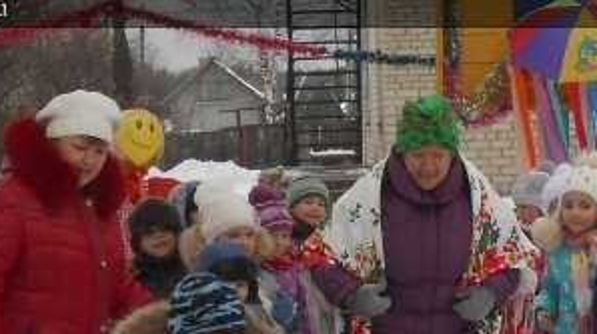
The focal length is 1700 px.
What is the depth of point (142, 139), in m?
6.711
